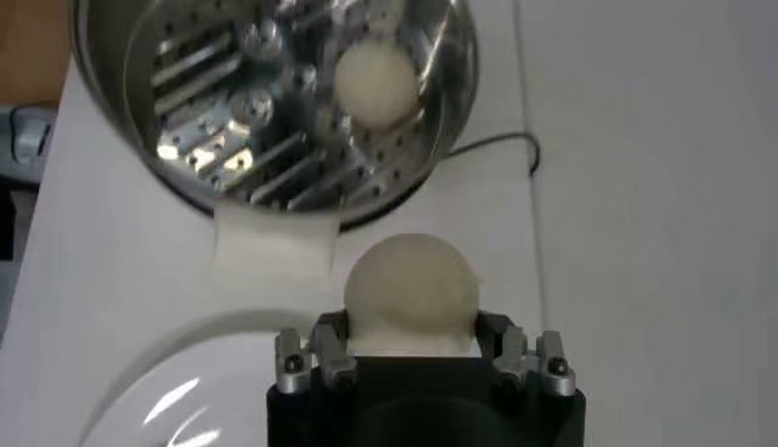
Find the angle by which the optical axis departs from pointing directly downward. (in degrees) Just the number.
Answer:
19
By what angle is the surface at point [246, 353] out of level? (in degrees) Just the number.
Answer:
23
